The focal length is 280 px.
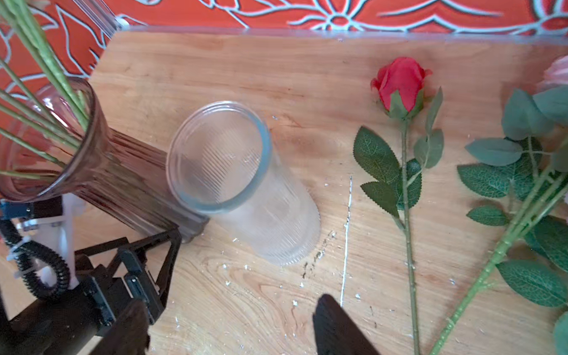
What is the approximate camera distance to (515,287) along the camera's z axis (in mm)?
273

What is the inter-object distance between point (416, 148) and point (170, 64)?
0.403 m

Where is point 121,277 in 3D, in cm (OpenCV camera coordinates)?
(-14.9, 8.6, 24.6)

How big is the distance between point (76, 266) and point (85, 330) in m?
0.053

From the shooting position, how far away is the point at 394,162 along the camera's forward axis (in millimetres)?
342

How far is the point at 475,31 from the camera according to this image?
388mm

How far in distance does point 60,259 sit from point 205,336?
17.8 cm

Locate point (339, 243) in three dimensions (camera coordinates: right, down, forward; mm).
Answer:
(55, 64, 330)

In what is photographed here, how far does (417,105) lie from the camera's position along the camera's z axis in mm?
328

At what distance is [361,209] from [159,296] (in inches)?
8.85

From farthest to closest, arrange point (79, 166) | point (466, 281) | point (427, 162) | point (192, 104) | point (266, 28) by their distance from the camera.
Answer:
point (266, 28) → point (192, 104) → point (427, 162) → point (466, 281) → point (79, 166)

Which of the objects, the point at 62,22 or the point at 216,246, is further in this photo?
the point at 62,22

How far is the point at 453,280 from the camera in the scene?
304 mm

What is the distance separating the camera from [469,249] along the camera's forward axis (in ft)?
1.014

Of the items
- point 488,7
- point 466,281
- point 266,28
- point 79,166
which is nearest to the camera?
point 79,166

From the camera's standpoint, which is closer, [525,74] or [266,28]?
[525,74]

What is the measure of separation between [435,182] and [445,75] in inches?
4.95

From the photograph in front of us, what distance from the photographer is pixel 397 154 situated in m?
0.348

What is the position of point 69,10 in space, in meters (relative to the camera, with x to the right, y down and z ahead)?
(-0.439, -0.320, 0.485)

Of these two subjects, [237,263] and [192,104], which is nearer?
[237,263]

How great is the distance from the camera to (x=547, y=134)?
0.317 metres

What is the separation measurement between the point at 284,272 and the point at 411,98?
223 mm

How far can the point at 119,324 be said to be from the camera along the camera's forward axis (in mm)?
75
